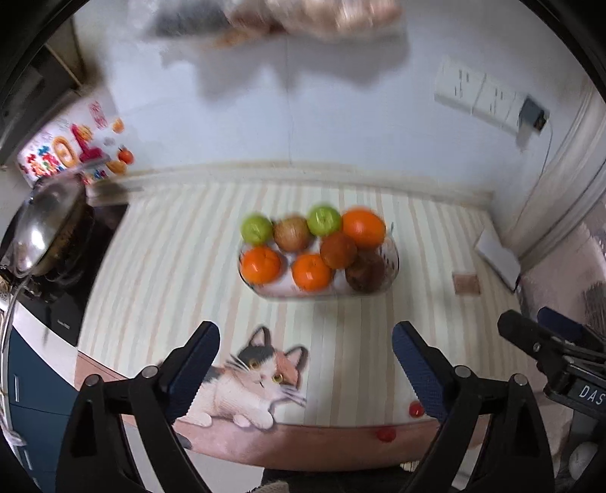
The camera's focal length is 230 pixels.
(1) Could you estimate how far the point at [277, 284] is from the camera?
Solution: 38.2 cm
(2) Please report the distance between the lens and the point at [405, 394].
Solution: 29.6 cm
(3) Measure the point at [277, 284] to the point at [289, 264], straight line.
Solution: 4.3 cm
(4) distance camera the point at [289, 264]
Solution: 40.4 cm
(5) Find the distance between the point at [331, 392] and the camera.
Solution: 30.4 cm
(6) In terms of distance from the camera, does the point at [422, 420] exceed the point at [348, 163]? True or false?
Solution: false
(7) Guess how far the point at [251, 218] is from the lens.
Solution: 36.5 cm
